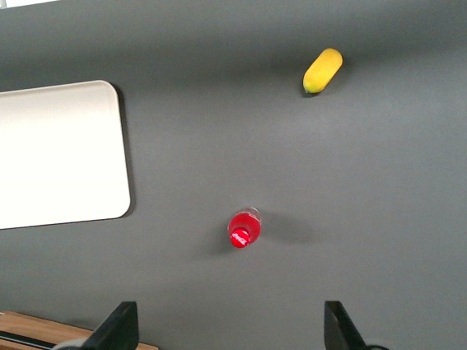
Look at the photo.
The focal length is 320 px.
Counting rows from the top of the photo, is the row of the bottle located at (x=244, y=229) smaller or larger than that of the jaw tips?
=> The row number is smaller for the bottle located at (x=244, y=229).
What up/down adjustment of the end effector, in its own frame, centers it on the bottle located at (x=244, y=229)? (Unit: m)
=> Shift 0.032 metres down.
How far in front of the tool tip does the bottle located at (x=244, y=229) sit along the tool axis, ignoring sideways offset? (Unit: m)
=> Estimated 0.307 metres.
